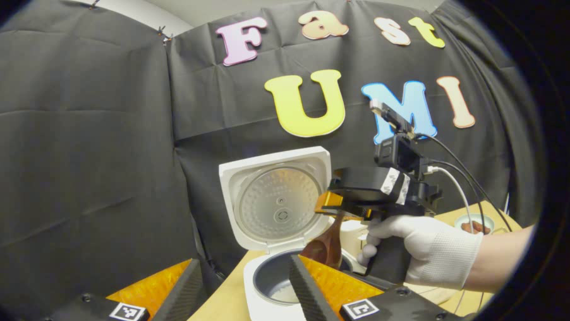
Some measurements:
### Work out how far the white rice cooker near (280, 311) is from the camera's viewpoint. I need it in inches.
That's 11.3 inches.

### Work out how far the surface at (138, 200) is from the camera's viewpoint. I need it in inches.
That's 24.9 inches.

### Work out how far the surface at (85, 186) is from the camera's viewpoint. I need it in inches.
That's 16.3 inches.

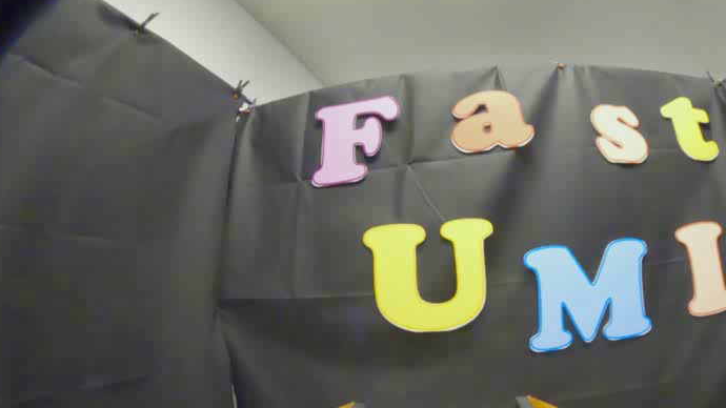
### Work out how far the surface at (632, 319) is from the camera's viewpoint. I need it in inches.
That's 23.6 inches.

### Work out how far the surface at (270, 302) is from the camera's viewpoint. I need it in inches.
That's 37.8 inches.

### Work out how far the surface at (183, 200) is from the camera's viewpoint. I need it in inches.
That's 38.2 inches.

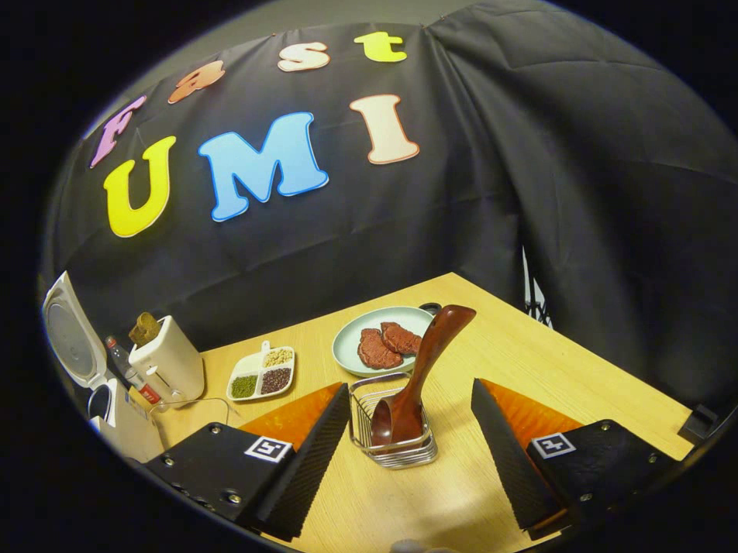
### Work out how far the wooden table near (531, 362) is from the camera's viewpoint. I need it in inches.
That's 11.6 inches.

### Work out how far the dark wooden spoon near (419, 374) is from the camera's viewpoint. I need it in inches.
That's 7.8 inches.

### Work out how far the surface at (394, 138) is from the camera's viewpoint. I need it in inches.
That's 25.9 inches.

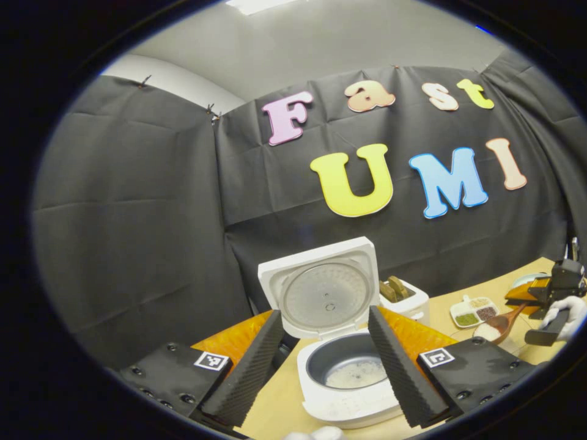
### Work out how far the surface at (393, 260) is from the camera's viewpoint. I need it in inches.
That's 28.5 inches.

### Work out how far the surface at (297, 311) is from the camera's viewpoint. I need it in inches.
That's 15.8 inches.

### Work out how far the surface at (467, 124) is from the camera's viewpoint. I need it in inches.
That's 22.3 inches.

